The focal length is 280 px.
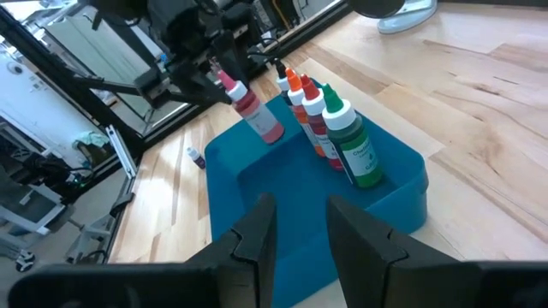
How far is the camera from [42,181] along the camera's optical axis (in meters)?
0.76

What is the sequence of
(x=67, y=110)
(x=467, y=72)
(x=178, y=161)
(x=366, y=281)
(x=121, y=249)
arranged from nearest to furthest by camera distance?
(x=366, y=281)
(x=467, y=72)
(x=121, y=249)
(x=178, y=161)
(x=67, y=110)

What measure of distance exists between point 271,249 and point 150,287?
50 mm

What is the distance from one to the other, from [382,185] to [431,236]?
2.81 inches

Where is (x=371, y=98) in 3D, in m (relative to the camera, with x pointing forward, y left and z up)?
(0.403, -0.140, 0.083)

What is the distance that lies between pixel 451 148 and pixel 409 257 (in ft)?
0.87

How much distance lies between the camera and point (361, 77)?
0.46m

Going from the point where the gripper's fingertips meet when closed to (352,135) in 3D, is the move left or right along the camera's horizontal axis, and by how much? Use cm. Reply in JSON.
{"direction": "right", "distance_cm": 5.8}

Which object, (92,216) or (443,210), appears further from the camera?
(92,216)

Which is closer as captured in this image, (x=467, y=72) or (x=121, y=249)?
(x=467, y=72)

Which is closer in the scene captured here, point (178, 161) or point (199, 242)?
point (199, 242)

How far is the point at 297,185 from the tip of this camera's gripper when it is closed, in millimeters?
248

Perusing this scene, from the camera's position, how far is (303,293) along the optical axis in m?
0.24

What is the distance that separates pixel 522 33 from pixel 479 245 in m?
0.29

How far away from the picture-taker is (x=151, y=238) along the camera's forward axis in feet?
1.45

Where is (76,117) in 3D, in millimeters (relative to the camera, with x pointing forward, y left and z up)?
(3571, 2568, 495)

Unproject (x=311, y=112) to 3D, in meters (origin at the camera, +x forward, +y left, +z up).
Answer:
(0.282, -0.037, 0.044)

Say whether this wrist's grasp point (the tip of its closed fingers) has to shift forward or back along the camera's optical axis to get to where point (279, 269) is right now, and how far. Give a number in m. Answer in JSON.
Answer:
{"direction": "forward", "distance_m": 0.095}

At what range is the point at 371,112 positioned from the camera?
38.1cm

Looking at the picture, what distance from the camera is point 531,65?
0.30 m

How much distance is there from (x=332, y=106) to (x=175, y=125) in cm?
60.5

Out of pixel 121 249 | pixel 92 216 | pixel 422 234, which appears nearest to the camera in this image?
pixel 422 234

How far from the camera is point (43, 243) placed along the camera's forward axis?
2648 mm

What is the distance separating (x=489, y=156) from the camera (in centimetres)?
25.1

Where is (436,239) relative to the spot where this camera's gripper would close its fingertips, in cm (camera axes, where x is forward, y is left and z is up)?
(11.7, -12.1, -5.0)

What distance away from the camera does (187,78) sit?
353 millimetres

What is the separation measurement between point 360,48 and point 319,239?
0.45 meters
